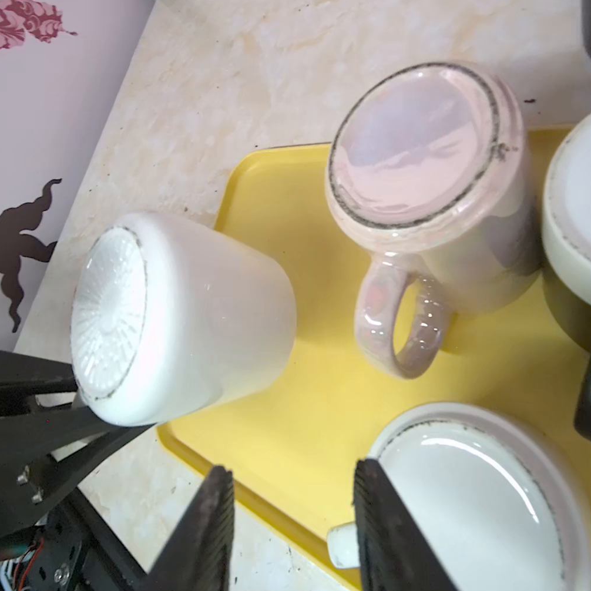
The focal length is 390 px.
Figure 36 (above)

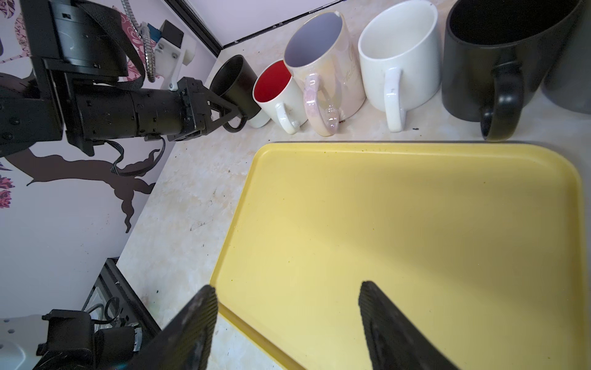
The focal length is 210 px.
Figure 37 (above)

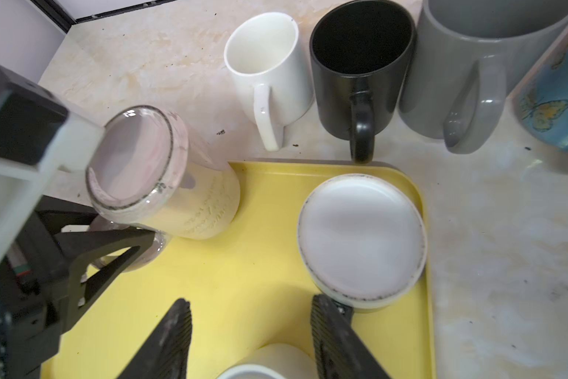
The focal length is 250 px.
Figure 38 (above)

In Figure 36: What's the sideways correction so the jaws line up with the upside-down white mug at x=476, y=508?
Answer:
69mm right
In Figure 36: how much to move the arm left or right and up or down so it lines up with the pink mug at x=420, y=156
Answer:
54mm right, 50mm up
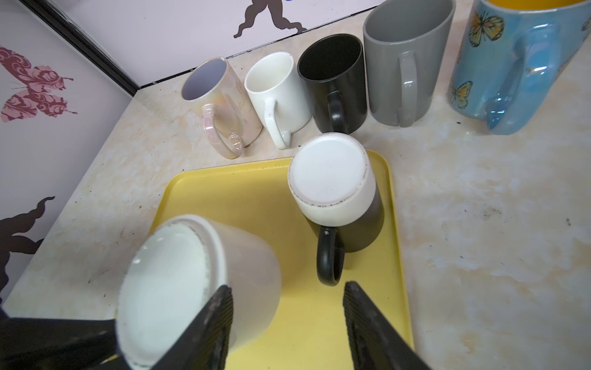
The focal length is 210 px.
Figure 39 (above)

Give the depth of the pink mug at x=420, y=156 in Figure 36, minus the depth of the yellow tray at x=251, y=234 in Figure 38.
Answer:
-108mm
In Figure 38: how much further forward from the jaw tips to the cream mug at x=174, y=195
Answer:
approx. 85mm
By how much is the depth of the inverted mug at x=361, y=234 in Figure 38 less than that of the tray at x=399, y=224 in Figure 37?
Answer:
94mm
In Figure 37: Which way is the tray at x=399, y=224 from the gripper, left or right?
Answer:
right
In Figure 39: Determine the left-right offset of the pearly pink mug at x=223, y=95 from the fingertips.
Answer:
86mm left
